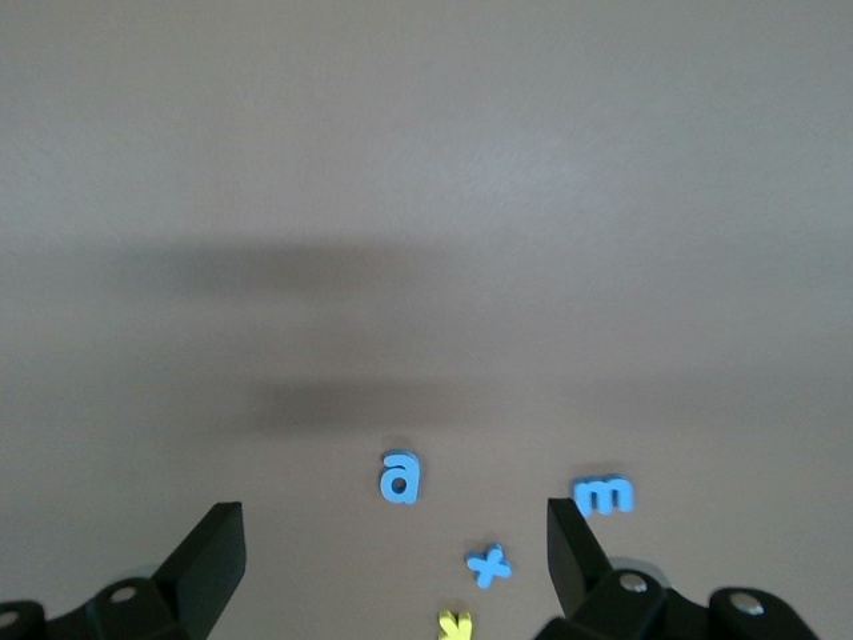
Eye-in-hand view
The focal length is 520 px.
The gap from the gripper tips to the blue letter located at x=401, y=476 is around 16cm.
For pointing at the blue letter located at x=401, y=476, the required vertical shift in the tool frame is down.
